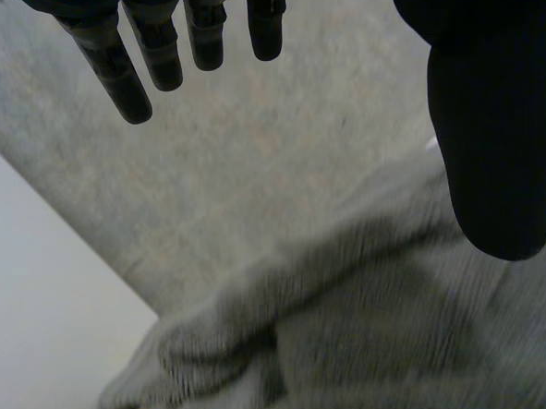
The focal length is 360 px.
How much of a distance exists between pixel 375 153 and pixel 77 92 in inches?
15.51

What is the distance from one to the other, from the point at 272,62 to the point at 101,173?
261mm

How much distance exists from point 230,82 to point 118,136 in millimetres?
157

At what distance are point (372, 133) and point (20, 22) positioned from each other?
0.456 meters

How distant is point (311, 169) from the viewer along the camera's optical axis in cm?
49.6

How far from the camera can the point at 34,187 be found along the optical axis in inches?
17.62

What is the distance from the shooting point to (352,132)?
1.635ft

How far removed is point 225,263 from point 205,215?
71 millimetres

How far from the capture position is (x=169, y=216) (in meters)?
0.476

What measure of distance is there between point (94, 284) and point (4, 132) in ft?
0.705

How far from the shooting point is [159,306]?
0.485 m

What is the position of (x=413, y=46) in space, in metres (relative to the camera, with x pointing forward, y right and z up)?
(0.498, 0.196, 0.220)

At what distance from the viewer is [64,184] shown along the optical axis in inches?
17.83

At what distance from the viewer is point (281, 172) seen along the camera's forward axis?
491 millimetres

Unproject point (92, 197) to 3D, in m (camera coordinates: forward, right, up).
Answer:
(0.460, -0.227, 0.009)

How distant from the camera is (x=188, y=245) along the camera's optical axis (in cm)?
48.3

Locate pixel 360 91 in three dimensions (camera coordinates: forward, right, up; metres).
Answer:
(0.494, 0.120, 0.155)

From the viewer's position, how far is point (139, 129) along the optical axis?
0.459 m
